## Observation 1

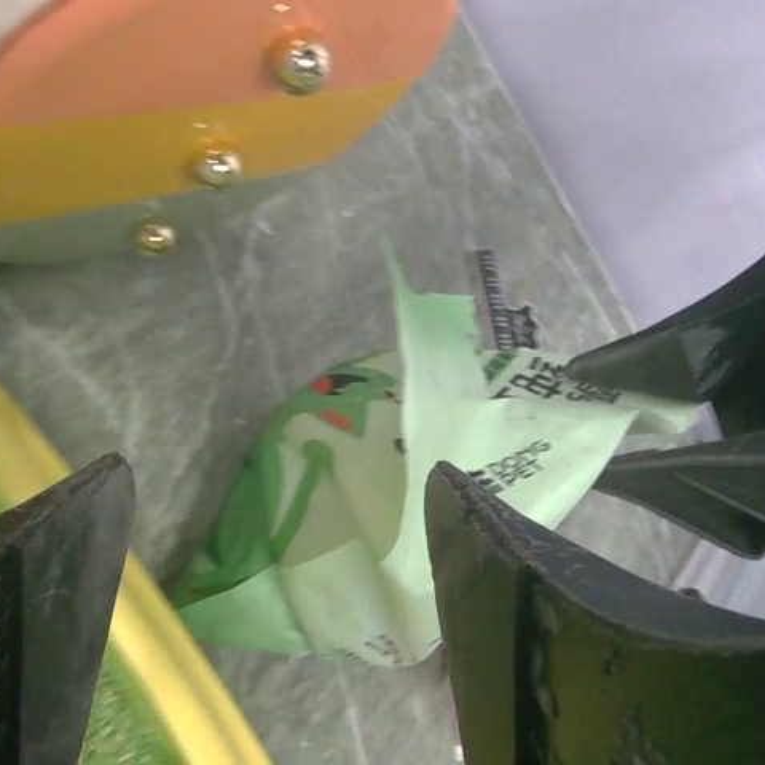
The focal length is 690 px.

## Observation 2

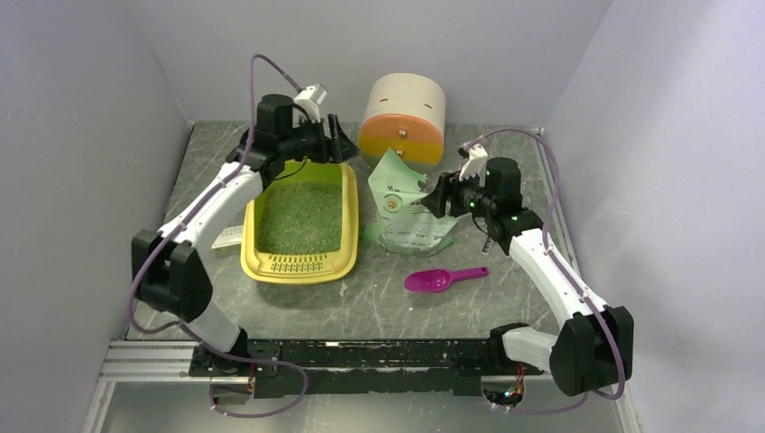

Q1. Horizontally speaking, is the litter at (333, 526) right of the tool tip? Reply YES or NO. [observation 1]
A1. YES

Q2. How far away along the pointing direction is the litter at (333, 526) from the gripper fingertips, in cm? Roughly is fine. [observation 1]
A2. I'd say 7 cm.

